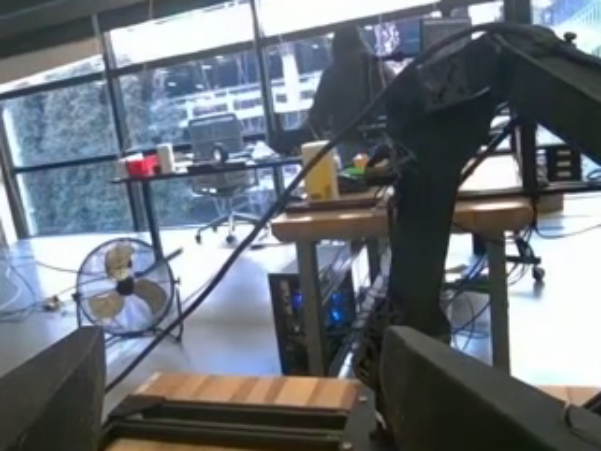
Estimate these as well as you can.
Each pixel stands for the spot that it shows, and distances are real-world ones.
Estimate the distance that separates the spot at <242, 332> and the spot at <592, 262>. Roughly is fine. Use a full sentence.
From the spot at <242, 332> to the spot at <592, 262> it is 217 cm.

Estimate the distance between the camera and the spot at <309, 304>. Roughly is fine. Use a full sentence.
Relative to the camera, the spot at <309, 304> sits at a depth of 209 cm.

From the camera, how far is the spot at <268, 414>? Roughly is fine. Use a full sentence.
Along the camera's viewing axis, the spot at <268, 414> is 77 cm out.

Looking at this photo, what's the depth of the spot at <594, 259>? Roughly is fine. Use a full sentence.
The picture puts the spot at <594, 259> at a depth of 400 cm.

